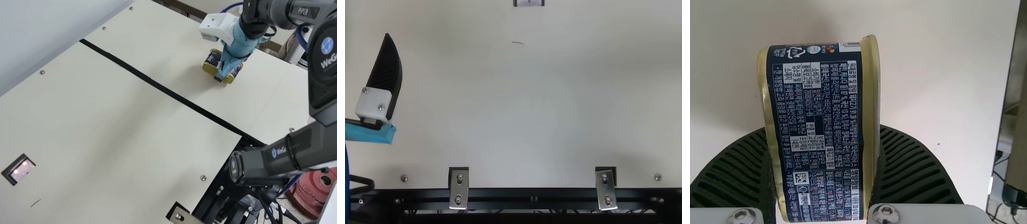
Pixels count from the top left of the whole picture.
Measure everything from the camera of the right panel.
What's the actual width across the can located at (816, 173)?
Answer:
That'd be about 4.6 centimetres.
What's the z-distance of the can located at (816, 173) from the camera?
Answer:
Maybe 10.1 centimetres.
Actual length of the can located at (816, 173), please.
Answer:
Around 7.9 centimetres, longest side.
